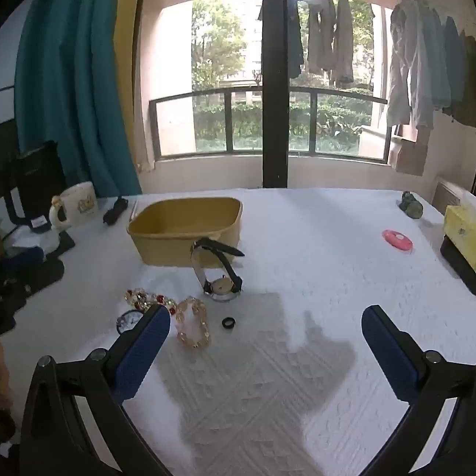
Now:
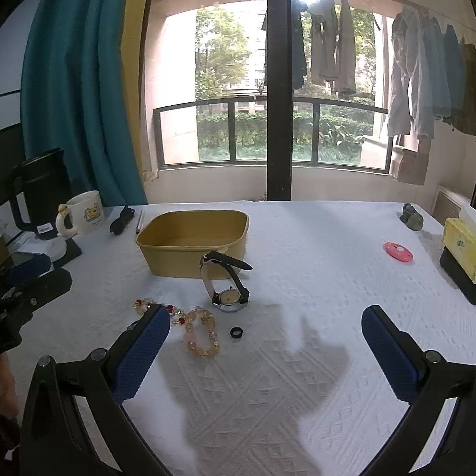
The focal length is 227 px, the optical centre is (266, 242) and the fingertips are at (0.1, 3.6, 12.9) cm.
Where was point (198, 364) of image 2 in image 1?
[188, 356]
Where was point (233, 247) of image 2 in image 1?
[225, 234]
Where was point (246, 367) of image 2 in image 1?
[238, 359]
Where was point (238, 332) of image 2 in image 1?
[230, 322]
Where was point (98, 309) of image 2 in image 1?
[90, 299]
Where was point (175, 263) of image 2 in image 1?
[166, 251]
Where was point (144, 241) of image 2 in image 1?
[135, 230]
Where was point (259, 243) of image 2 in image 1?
[255, 230]
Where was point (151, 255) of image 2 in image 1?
[141, 244]
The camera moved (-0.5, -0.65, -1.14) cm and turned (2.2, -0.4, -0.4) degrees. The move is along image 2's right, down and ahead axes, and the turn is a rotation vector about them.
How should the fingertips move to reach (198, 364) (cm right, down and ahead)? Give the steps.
Same point in image 1: (188, 356)
Lens distortion: significant, but it mostly cancels in the depth
Corrected for the turn = (188, 356) rotated by (-2.2, 0.4, 0.4) degrees = (187, 366)
Parallax in x = 187 - 198 = -11 px
Pixels from centre = 187 - 266 = -79 px
Depth = (focal length × move right - pixels from centre × move ahead) / parallax = (227 × (-0.5) - (-79) × (-1.14)) / (-11) = (-113.5 - 90.06) / (-11) = -203.56 / (-11) = 18.5 cm
Right of the camera ≈ -6.4 cm
Down from the camera ≈ 11.5 cm
From the fingertips = (right, down, depth) - fingertips = (-6.4, 11.5, 18.5) - (0.1, 3.6, 12.9) = (-6.5, 7.9, 5.6) cm
Between the fingers? no
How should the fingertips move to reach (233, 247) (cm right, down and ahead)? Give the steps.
Same point in image 1: (225, 234)
Lens distortion: small
Corrected for the turn = (225, 234) rotated by (-2.2, 0.4, 0.4) degrees = (227, 242)
Parallax in x = 227 - 233 = -6 px, too small to triangulate
Depth by eye ≈ 27.9 cm
Right of the camera = (x - centre x) × depth / focal length = (233 - 266) × 27.9 / 227 = -4.1 cm
Down from the camera = (y - centre y) × depth / focal length = (247 - 242) × 27.9 / 227 = 0.6 cm
From the fingertips = (right, down, depth) - fingertips = (-4.1, 0.6, 27.9) - (0.1, 3.6, 12.9) = (-4.2, -3.0, 15.0) cm
Between the fingers? no
